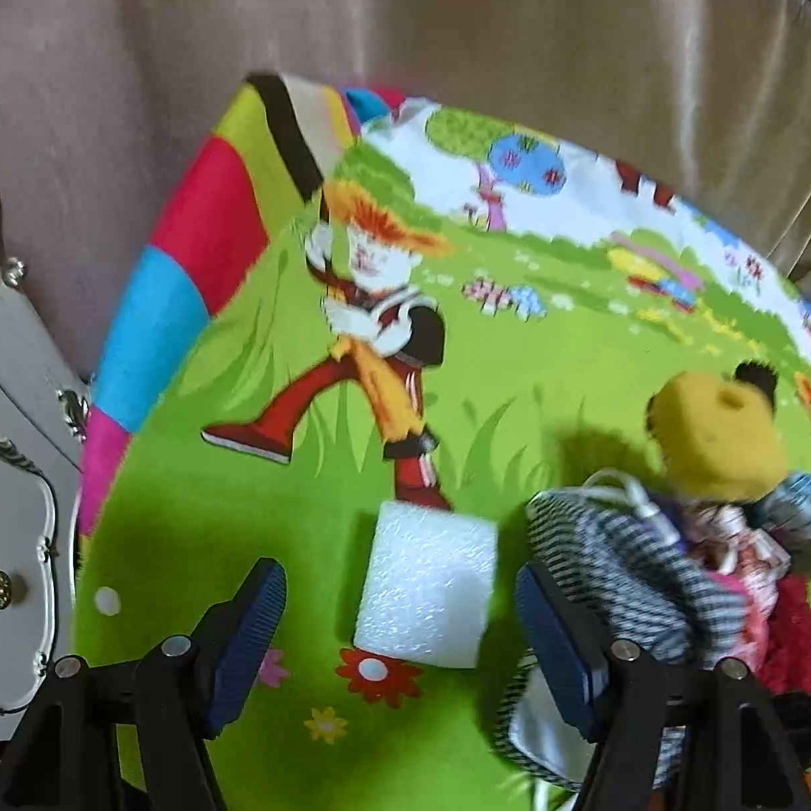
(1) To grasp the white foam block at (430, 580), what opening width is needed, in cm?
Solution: 4.6 cm wide.
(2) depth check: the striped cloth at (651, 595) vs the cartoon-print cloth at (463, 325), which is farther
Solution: My answer is the cartoon-print cloth.
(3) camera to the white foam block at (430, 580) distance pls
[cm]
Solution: Looks like 14.3 cm.
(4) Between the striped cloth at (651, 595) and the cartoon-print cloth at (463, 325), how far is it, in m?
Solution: It's about 0.199 m.
